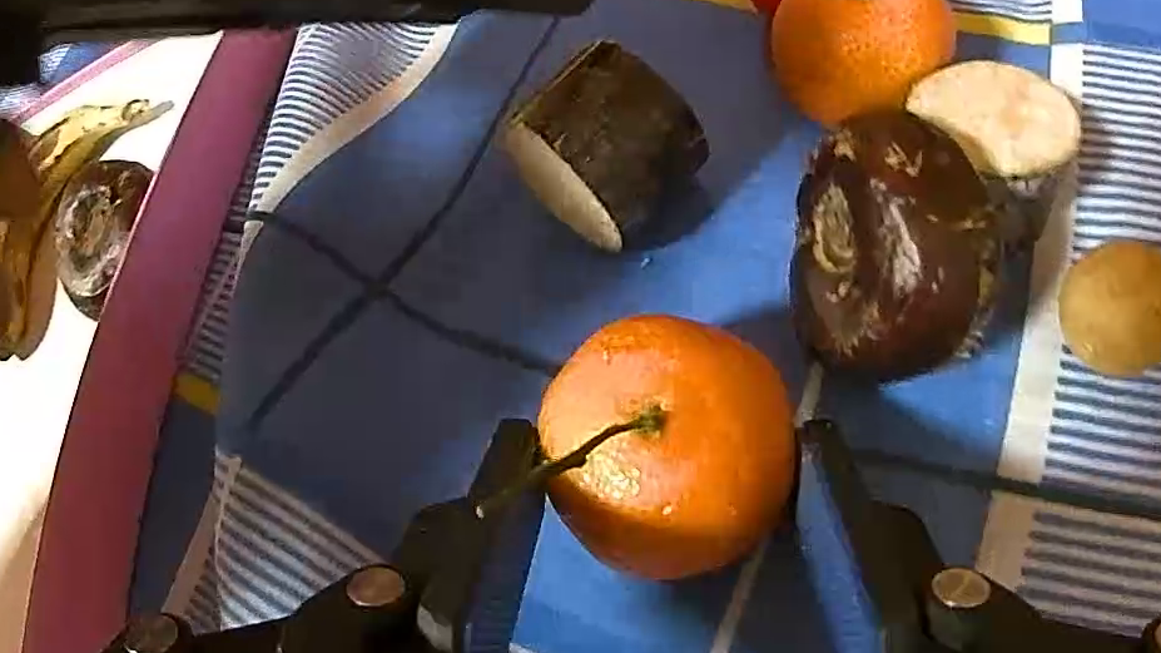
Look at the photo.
How wide must the gripper open to fit around the orange fruit at pixel (691, 488)?
=> 0.030 m.
what is distance of the small pale round fruit at pixel (1122, 296) to the camera
A) 0.057 m B) 0.017 m C) 0.031 m D) 0.105 m
=> D)
Estimate the camera's range to the orange fruit at pixel (691, 488).
A) 0.100 m B) 0.071 m
=> A)
